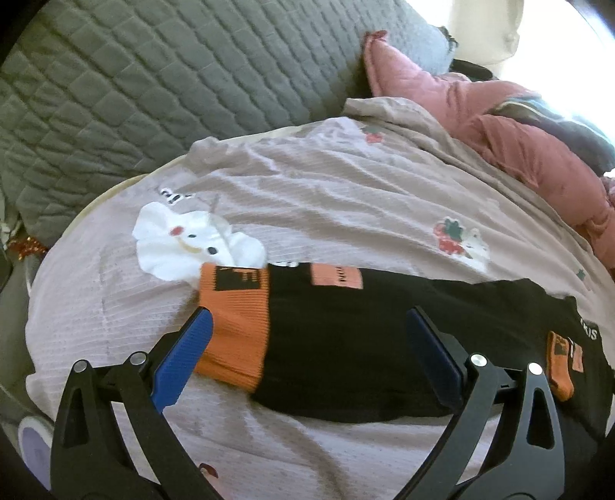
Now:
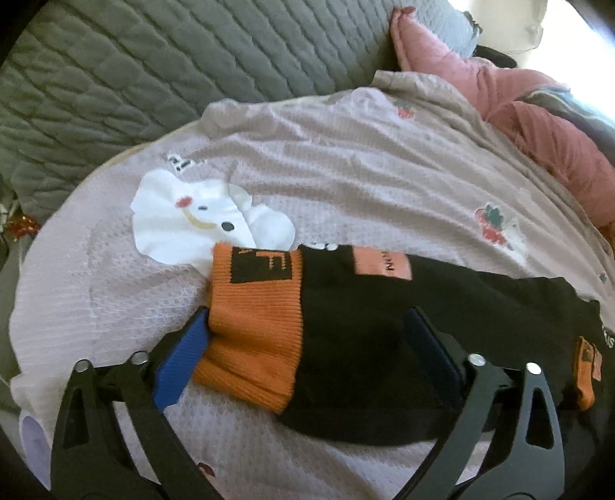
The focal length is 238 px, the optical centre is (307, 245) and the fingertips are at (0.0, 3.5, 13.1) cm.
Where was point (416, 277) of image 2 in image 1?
[366, 286]
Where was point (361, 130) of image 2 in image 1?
[327, 161]
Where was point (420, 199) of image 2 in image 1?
[378, 220]
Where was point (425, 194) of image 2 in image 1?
[383, 215]
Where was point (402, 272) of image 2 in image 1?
[353, 283]
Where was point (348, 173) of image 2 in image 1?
[313, 202]
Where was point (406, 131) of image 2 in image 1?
[370, 158]
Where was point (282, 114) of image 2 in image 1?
[257, 150]
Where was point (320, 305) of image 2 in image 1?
[284, 309]
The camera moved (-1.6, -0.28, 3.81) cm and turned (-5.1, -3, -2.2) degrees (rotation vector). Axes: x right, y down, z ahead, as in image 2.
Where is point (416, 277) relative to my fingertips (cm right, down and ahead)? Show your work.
Match in image 1: (366, 286)
Lens distortion: too large to triangulate
Depth by eye: about 14.4 cm
Right of the camera: about 7.2 cm
Down from the camera: about 2.1 cm
Offset = (right, down, depth) - fingertips = (7.2, 2.1, 14.4) - (0.0, 3.5, 13.1) = (7.2, -1.4, 1.3) cm
If I closed now, would that point be between the fingertips? no
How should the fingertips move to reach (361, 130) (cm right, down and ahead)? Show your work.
Match in image 1: (327, 161)
Lens distortion: too large to triangulate
Depth by eye: about 24.2 cm
Right of the camera: about 6.2 cm
Down from the camera: about -13.0 cm
Offset = (right, down, depth) - fingertips = (6.2, -13.0, 24.2) - (0.0, 3.5, 13.1) = (6.2, -16.5, 11.1) cm
If I closed now, would that point be between the fingertips? no
